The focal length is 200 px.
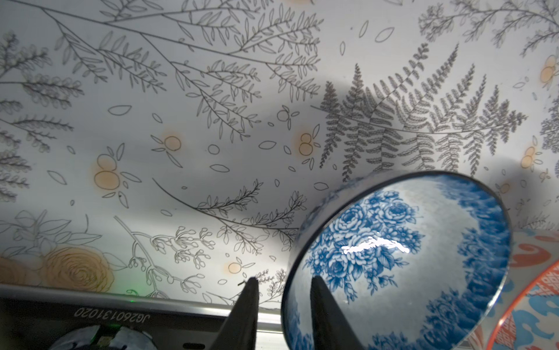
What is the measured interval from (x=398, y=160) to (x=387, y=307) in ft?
0.312

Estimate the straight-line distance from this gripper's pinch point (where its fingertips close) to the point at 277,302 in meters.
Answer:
0.076

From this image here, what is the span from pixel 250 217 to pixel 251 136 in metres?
0.050

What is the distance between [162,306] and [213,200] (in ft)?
0.280

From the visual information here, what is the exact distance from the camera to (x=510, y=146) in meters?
0.150

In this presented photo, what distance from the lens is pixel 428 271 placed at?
0.424 feet

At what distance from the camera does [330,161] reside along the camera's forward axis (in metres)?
0.131

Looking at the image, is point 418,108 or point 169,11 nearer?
point 169,11

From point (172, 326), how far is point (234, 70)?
0.549 feet

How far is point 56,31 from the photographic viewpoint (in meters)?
0.092

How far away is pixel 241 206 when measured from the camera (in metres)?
0.130

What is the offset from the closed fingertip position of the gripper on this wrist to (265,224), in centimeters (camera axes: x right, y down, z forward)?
(-1.2, -1.8, 4.1)

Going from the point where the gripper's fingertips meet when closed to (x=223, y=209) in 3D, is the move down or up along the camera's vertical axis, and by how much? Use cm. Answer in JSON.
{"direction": "up", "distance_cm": 2.9}

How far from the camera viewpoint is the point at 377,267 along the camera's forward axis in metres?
0.143

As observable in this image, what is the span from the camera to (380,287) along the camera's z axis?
14.1 centimetres

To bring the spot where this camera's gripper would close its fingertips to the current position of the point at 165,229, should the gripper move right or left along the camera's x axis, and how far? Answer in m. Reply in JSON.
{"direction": "left", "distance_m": 0.076}

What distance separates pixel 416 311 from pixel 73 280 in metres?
0.222

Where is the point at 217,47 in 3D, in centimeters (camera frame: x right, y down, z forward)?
(-3.4, -6.3, 10.4)

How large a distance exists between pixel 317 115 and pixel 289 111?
0.058ft

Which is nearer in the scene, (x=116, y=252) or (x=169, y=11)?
(x=169, y=11)

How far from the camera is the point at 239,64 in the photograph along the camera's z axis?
108 mm

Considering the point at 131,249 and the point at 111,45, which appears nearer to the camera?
the point at 111,45

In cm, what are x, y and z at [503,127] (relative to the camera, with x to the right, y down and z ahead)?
(16.4, -3.2, 14.5)

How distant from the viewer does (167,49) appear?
101mm

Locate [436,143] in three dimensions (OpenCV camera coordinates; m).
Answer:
(0.110, -0.020, 0.140)
